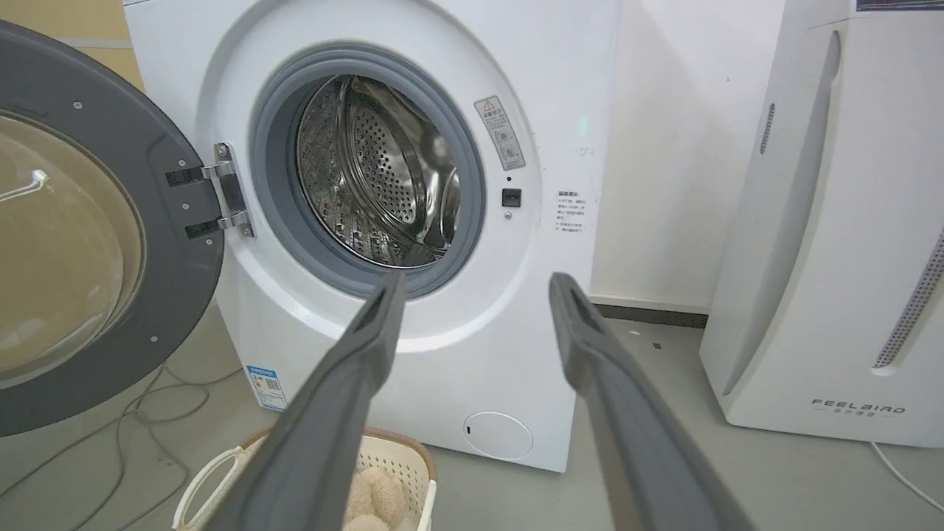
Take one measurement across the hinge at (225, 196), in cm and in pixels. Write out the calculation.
Actual span ≈ 11.0 cm
Edge pixels: (214, 151), (234, 227)
Apparent span = sqrt((234 - 214)^2 + (227 - 151)^2) = 79 px
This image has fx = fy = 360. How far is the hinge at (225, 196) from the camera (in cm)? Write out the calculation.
Depth = focal length * actual span / apparent span = 360 * 11.0 / 79 = 50.1 cm
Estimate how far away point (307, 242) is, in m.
0.561
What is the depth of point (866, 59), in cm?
38.8
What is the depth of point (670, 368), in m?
0.831
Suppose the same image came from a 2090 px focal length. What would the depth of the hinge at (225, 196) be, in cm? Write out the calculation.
Depth = focal length * actual span / apparent span = 2090 * 11.0 / 79 = 291.0 cm
